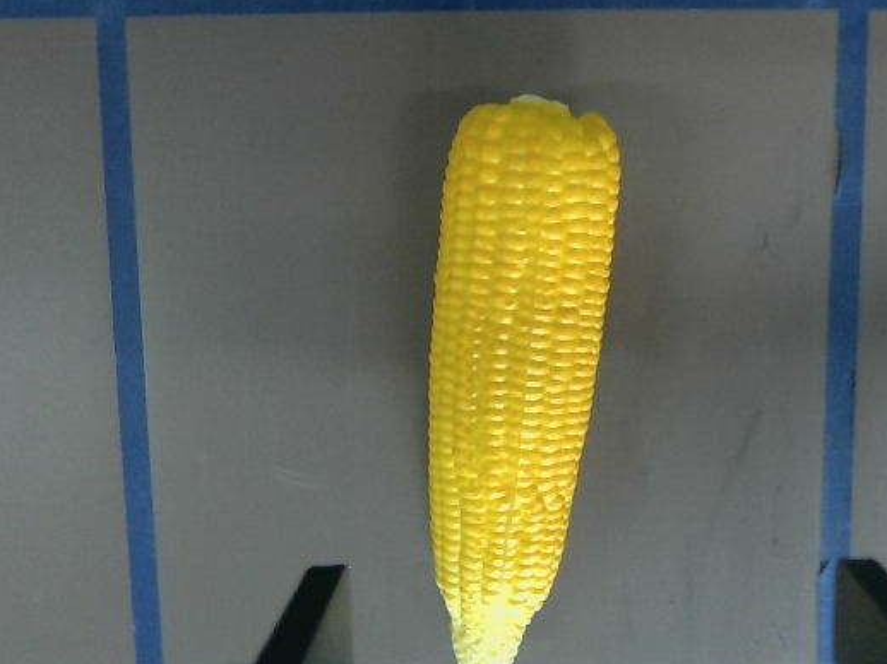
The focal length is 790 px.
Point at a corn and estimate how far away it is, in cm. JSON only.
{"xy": [531, 170], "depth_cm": 21.3}
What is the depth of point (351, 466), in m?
0.27
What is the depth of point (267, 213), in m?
0.26
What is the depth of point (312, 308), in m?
0.26
